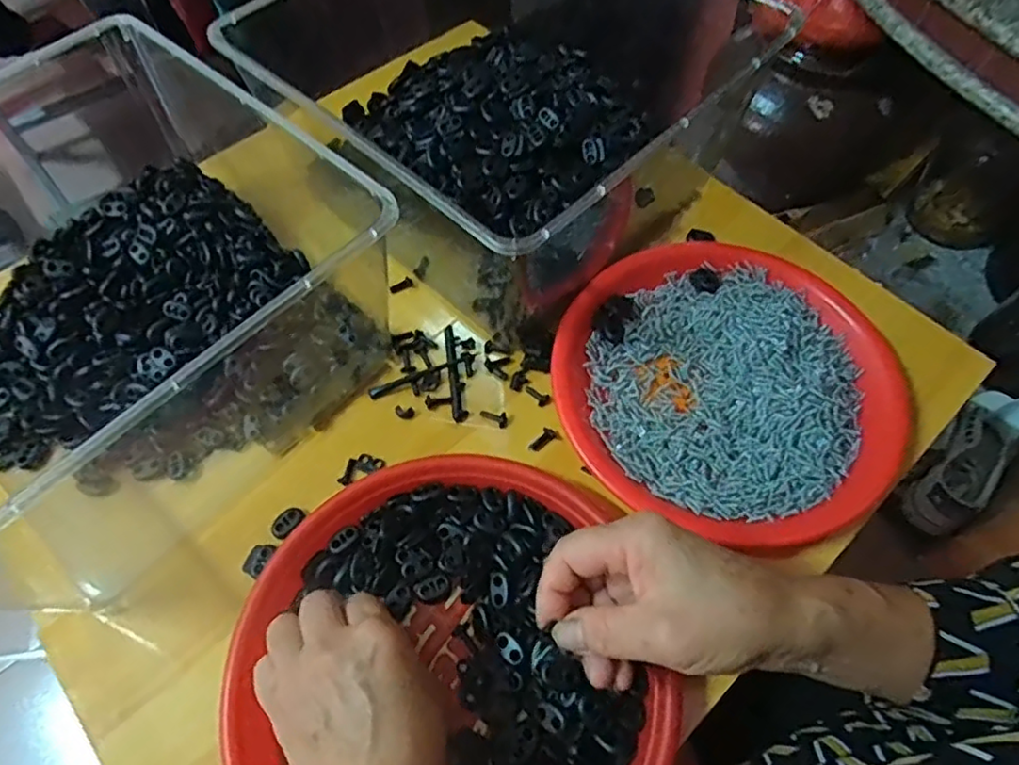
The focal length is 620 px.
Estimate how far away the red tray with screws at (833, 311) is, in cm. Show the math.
Edge pixels: (551, 391), (910, 391)
Actual size: about 24.8 cm
Size in the image = 910 - 551 = 359 px
Distance = focal length * actual size / size in the image = 620 * 24.8 / 359 = 42.8 cm
